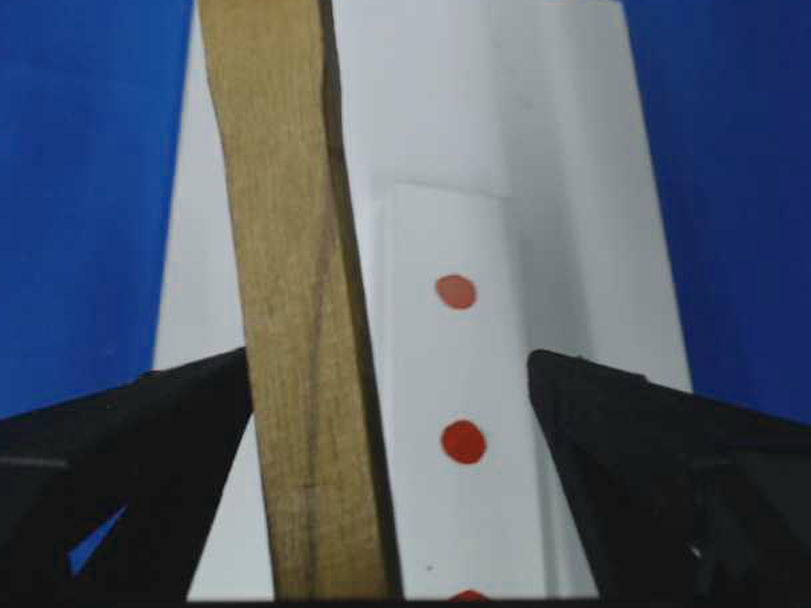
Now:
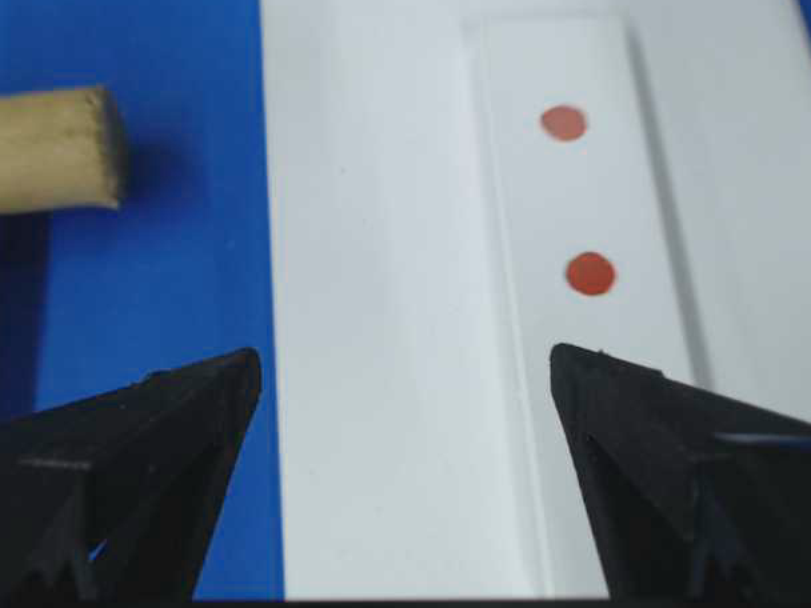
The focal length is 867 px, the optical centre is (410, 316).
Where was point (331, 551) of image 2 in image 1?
out of view
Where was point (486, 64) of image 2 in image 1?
[391, 222]
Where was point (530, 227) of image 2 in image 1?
[413, 387]
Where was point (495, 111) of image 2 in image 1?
[395, 268]
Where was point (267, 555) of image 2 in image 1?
out of view
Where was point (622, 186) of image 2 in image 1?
[501, 361]
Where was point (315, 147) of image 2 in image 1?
[212, 267]
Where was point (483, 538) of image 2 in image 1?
out of view
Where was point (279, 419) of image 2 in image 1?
hidden
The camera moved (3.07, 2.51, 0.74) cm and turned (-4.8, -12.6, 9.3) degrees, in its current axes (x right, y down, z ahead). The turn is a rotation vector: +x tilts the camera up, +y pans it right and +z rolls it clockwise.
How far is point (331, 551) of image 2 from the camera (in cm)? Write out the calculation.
Match in image 1: out of view, so can't triangulate
Depth by eye ≈ 28.9 cm
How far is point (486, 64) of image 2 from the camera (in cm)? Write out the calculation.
Match in image 1: (391, 222)
Lens distortion: small
Without the rotation = (391, 222) rotated by (4.8, 12.6, -9.3) degrees = (563, 134)
Disparity in x = 563 - 486 = 77 px
Pixels from centre = 563 - 410 = 153 px
Depth = (focal length · move right - pixels from centre · move ahead) / disparity = (867 · 3.07 - 153 · 0.74) / 77 = (2661.69 - 113.22) / 77 = 2548.47 / 77 = 33.1 cm
